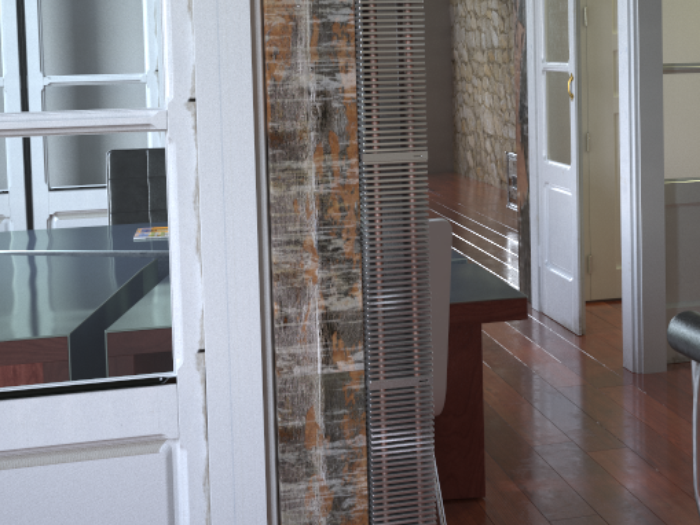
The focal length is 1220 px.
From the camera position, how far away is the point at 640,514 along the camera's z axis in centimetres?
332

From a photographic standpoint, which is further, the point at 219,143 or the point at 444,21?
the point at 444,21

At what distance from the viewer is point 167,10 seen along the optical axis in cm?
204

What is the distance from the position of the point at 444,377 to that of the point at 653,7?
232 cm

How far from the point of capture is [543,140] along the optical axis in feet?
18.2

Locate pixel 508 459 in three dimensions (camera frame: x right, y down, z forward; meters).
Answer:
(0.49, 0.60, 3.81)

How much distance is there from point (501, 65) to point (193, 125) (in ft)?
27.9

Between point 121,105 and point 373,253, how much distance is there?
49 cm

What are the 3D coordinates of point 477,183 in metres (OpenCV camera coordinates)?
(1.16, -0.71, 11.03)

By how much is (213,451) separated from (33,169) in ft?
1.84

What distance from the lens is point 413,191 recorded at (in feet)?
6.91

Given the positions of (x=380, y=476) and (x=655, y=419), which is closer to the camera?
(x=380, y=476)

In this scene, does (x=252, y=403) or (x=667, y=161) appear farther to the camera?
(x=667, y=161)

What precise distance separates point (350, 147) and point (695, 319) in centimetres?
107

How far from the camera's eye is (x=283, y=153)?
6.83 feet

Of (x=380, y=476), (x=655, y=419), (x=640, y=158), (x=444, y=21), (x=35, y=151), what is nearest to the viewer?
(x=35, y=151)

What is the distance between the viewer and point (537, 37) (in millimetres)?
5526

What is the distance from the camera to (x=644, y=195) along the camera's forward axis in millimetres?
4535

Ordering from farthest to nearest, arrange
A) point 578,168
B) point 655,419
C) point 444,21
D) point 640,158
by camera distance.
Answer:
point 444,21, point 578,168, point 640,158, point 655,419

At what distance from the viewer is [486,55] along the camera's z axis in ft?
35.1

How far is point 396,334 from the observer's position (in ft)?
7.08

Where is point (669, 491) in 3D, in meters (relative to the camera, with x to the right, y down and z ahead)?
(0.90, 0.65, 3.47)

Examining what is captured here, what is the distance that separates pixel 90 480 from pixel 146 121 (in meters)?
0.61
